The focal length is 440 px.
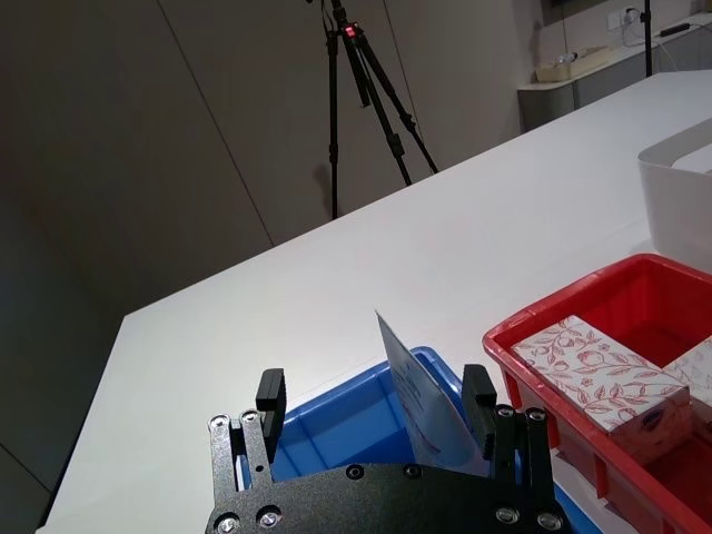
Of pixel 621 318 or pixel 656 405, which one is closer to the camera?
pixel 656 405

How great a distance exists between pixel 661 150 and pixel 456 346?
318 mm

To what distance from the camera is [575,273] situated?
577 mm

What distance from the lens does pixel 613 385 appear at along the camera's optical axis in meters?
0.300

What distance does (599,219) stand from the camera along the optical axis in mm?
645

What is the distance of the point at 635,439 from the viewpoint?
0.299 metres

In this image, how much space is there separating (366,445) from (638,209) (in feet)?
1.768

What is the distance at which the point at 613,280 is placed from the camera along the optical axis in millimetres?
407

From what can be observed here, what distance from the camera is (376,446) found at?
39.9 cm

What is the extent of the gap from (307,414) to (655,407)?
26.2 cm

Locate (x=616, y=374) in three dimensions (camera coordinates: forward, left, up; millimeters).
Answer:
(306, -184, -72)

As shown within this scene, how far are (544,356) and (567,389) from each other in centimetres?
3.5

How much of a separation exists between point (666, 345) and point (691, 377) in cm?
11.7

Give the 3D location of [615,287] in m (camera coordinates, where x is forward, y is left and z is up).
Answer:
(0.409, -0.245, -0.015)

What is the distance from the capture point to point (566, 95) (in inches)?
94.64

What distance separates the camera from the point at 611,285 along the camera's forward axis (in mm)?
407

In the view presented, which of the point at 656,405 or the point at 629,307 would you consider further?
the point at 629,307

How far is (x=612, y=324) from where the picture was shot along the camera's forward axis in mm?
424

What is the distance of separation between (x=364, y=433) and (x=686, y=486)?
24.2 centimetres

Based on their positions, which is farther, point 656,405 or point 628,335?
point 628,335

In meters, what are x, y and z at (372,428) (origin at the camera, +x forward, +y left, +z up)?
(0.397, -0.015, -0.143)
